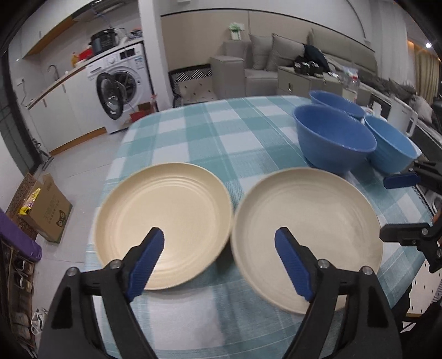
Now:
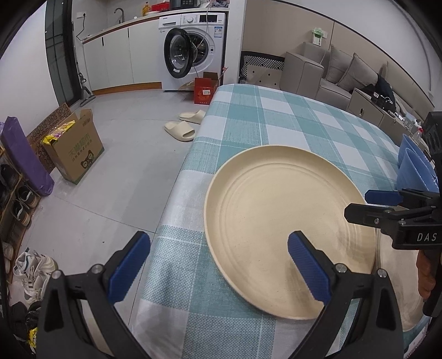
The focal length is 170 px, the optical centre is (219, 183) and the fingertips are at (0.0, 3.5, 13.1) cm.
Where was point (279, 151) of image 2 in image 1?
[145, 174]
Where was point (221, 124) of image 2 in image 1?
[121, 164]
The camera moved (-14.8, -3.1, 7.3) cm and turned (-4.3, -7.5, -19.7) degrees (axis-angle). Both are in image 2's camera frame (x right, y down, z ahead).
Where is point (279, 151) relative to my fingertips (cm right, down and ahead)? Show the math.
Match in image 1: (145, 174)
Lens distortion: too large to triangulate
Depth ≈ 20.6 cm
Right of the camera ≈ 7.7 cm
Down from the camera ≈ -4.2 cm
Offset = (right, down, depth) − fingertips = (7.7, -4.2, 20.6) − (0.0, 3.5, 13.1) = (7.7, -7.7, 7.5) cm
Between the fingers? no
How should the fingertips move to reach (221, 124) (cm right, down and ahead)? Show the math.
Match in image 1: (121, 164)
Lens distortion: too large to triangulate
Depth ≈ 28.2 cm
Right of the camera ≈ 0.4 cm
Down from the camera ≈ -10.3 cm
Offset = (right, down, depth) − fingertips = (0.4, -10.3, 28.2) − (0.0, 3.5, 13.1) = (0.4, -13.8, 15.1) cm
Between the fingers? no
